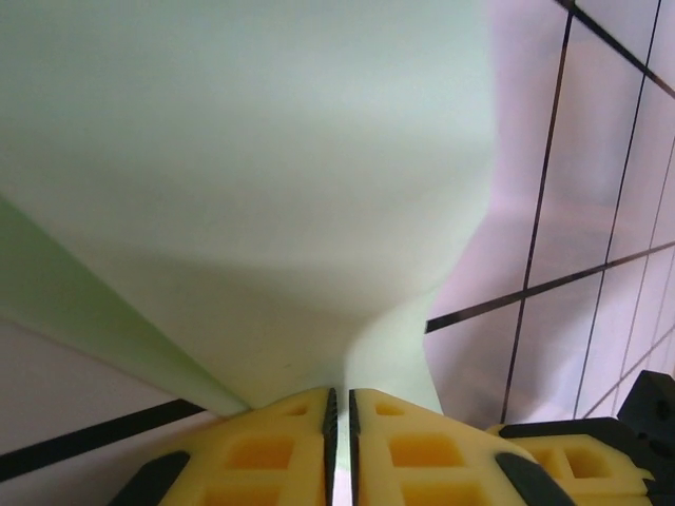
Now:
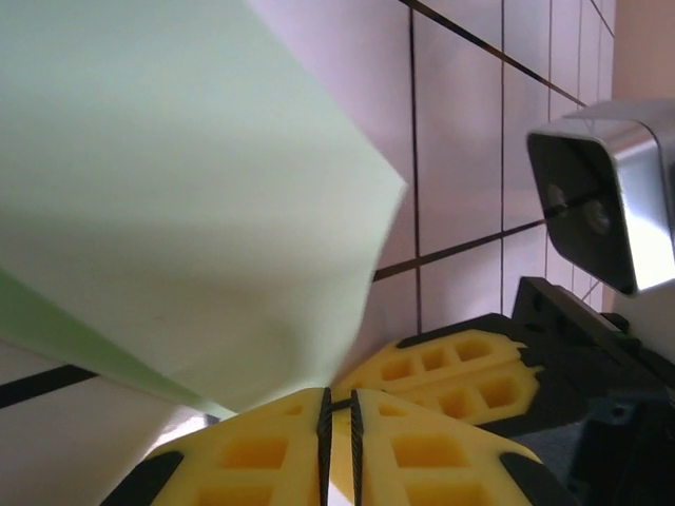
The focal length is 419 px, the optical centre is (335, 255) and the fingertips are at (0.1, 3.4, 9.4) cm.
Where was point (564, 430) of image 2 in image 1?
out of view
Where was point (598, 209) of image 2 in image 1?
out of view
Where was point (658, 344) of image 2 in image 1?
out of view
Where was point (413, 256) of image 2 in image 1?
[521, 288]
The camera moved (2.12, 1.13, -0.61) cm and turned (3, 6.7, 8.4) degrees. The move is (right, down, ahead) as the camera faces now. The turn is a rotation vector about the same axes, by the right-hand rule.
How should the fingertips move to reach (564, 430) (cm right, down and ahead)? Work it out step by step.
Same point in image 1: out of view, so can't triangulate
Depth ≈ 9.4 cm
Right of the camera = (x - centre x) · depth / focal length = (564 - 335) · 9.4 / 419 = 5.1 cm
Down from the camera = (y - centre y) · depth / focal length = (430 - 255) · 9.4 / 419 = 3.9 cm
Offset = (right, down, depth) - fingertips = (5.1, 3.9, 9.4) - (0.1, 3.4, 9.4) = (5.0, 0.5, 0.0) cm
If I closed now, would that point be between the fingertips? no
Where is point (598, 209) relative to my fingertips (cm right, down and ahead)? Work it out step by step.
Same point in image 1: out of view, so can't triangulate
Depth ≈ 10.2 cm
Right of the camera = (x - centre x) · depth / focal length = (598 - 335) · 10.2 / 419 = 6.4 cm
Down from the camera = (y - centre y) · depth / focal length = (209 - 255) · 10.2 / 419 = -1.1 cm
Offset = (right, down, depth) - fingertips = (6.4, -1.1, 10.2) - (0.1, 3.4, 9.4) = (6.3, -4.5, 0.8) cm
If I closed now, would that point be between the fingertips? no
